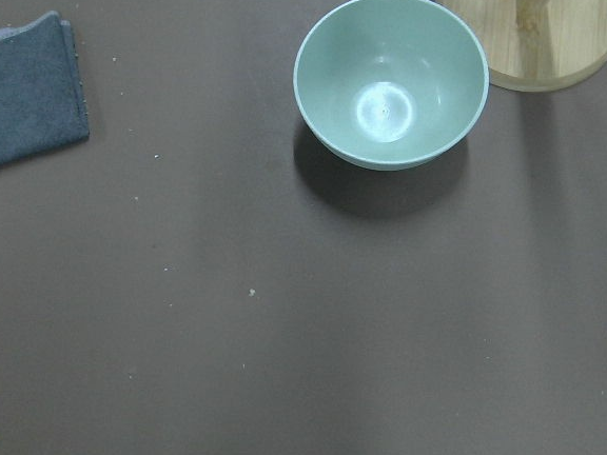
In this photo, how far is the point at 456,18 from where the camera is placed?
342mm

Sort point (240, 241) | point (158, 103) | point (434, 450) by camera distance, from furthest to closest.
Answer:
point (158, 103), point (240, 241), point (434, 450)

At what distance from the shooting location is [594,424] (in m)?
0.325

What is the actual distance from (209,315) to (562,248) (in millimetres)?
263

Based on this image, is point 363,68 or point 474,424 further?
point 363,68

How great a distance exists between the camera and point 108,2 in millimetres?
437

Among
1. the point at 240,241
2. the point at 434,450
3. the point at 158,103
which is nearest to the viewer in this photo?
the point at 434,450

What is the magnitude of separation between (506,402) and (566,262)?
10.9cm

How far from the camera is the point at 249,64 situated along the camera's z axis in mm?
410

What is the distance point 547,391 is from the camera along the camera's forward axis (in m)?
0.332

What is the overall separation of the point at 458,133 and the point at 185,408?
0.270 metres

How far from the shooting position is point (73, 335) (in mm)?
369

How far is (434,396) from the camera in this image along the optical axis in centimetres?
33.8

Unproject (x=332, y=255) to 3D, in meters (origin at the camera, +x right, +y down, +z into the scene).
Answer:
(0.022, 0.021, 0.366)

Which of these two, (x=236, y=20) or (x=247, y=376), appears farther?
(x=236, y=20)

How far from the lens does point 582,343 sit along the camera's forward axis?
0.337 meters

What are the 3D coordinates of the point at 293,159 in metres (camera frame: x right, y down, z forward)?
(-0.008, -0.054, 0.387)

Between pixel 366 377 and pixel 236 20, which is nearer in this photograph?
pixel 366 377

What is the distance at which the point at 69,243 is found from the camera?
1.268 feet

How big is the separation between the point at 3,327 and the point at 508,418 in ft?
1.228

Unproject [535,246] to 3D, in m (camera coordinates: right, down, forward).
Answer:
(0.170, 0.014, 0.355)

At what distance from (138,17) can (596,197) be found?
0.406m

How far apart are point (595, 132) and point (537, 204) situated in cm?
7.6
